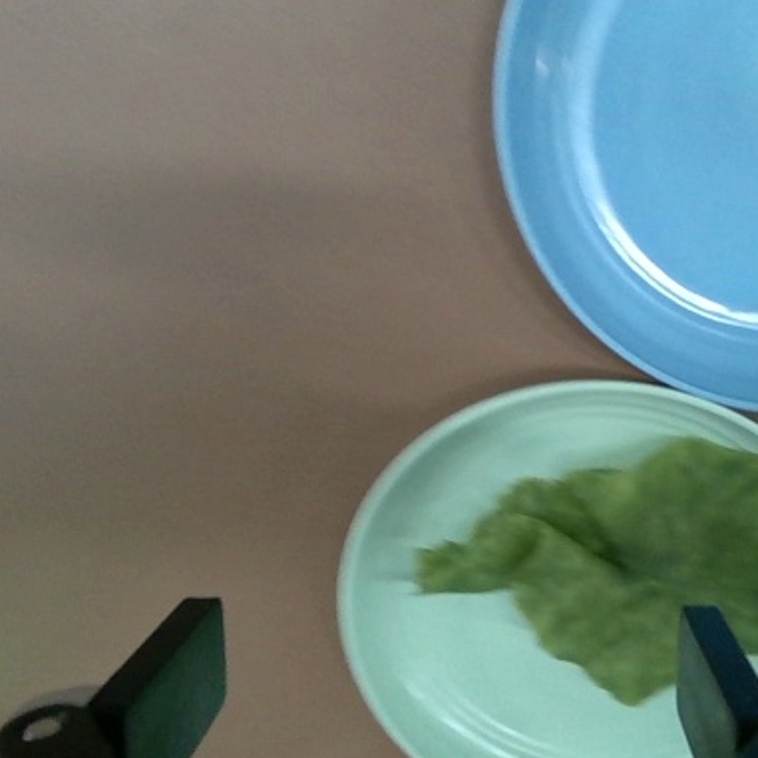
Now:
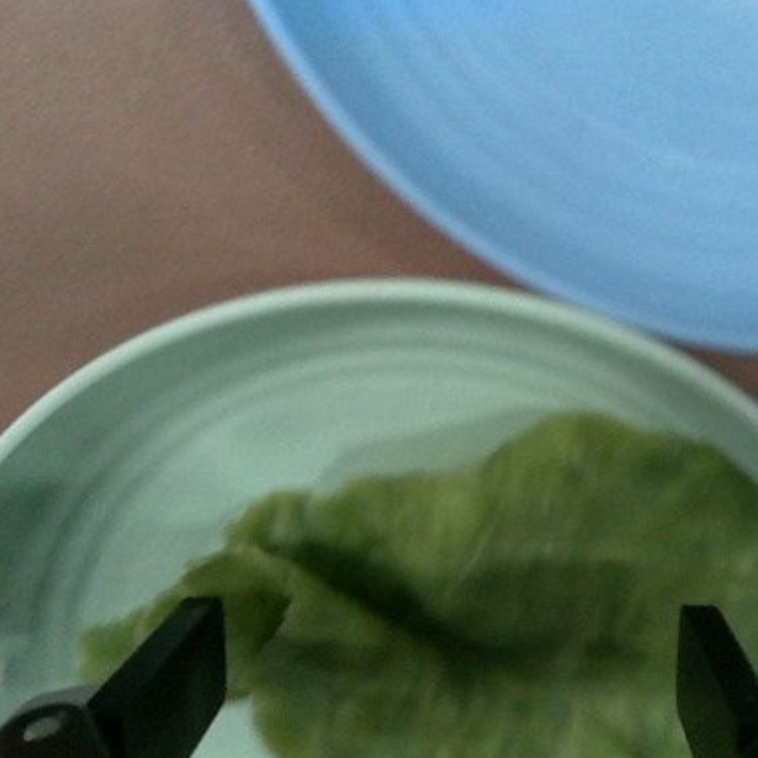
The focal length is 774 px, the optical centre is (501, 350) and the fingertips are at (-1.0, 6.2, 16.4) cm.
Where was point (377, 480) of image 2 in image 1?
[580, 473]
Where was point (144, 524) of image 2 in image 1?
[456, 495]
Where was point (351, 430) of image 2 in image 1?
[564, 445]
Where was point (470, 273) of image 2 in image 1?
[633, 374]
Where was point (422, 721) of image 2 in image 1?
[606, 601]
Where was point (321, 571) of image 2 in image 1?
[552, 522]
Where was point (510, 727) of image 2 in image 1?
[651, 604]
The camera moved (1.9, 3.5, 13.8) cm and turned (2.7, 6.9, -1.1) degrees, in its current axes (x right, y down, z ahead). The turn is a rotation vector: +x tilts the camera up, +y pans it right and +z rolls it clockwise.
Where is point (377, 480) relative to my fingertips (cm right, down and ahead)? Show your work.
Match in image 1: (580, 473)
Lens distortion: small
Corrected for the turn = (580, 473) rotated by (-2.7, -6.9, 1.1) degrees = (484, 511)
Parallax in x = 484 - 377 = 107 px
Pixels from centre = 484 - 501 = -17 px
Depth = (focal length * move right - pixels from centre * move ahead) / parallax = (774 * 1.9 - (-17) * 13.8) / 107 = (1470.6 - (-234.6)) / 107 = 1705.2 / 107 = 15.9 cm
Right of the camera = (x - centre x) * depth / focal length = (377 - 501) * 15.9 / 774 = -2.5 cm
Down from the camera = (y - centre y) * depth / focal length = (480 - 350) * 15.9 / 774 = 2.7 cm
Offset = (right, down, depth) - fingertips = (-2.5, 2.7, 15.9) - (-1.0, 6.2, 16.4) = (-1.5, -3.5, -0.5) cm
Between the fingers? no
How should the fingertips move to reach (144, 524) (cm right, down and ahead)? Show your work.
Match in image 1: (456, 495)
Lens distortion: small
Corrected for the turn = (456, 495) rotated by (-2.7, -6.9, 1.1) degrees = (357, 534)
Parallax in x = 357 - 144 = 213 px
Pixels from centre = 357 - 501 = -144 px
Depth = (focal length * move right - pixels from centre * move ahead) / parallax = (774 * 1.9 - (-144) * 13.8) / 213 = (1470.6 - (-1987.2)) / 213 = 3457.8 / 213 = 16.2 cm
Right of the camera = (x - centre x) * depth / focal length = (144 - 501) * 16.2 / 774 = -7.5 cm
Down from the camera = (y - centre y) * depth / focal length = (524 - 350) * 16.2 / 774 = 3.6 cm
Offset = (right, down, depth) - fingertips = (-7.5, 3.6, 16.2) - (-1.0, 6.2, 16.4) = (-6.5, -2.6, -0.2) cm
Between the fingers? no
